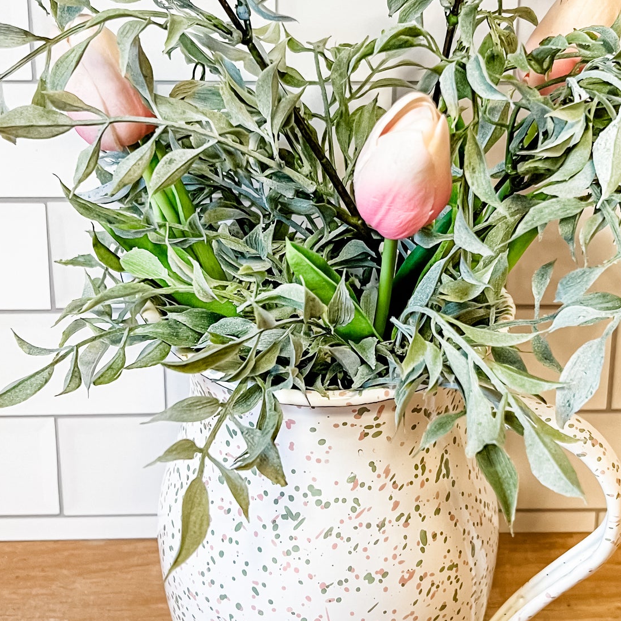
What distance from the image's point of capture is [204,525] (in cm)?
43

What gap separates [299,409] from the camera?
499mm

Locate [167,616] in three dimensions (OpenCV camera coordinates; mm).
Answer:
(-105, 225, 745)

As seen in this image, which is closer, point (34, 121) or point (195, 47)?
point (34, 121)

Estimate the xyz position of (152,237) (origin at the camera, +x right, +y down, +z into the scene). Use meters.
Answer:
(-0.08, -0.04, 0.52)

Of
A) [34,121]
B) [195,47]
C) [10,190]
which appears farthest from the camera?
[10,190]

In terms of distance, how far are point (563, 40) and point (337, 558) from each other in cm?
29

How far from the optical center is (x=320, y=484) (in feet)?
1.68

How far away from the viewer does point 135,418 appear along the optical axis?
0.79m

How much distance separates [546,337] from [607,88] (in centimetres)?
32

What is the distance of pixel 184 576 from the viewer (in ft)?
1.83

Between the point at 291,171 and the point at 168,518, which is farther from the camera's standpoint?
the point at 168,518

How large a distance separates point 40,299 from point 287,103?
0.37 m

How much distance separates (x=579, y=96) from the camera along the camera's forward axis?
446mm

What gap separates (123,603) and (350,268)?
358 mm

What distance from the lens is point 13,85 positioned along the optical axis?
0.68 m

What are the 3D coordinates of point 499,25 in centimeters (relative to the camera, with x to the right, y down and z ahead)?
(11, -16, 53)

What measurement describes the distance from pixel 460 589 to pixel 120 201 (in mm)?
294

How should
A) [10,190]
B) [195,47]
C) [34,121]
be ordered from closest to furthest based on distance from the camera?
[34,121]
[195,47]
[10,190]

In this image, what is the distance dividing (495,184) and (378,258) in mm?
76

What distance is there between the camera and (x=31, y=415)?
789 mm

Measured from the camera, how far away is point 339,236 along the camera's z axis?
56 cm

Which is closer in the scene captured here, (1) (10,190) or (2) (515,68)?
(2) (515,68)
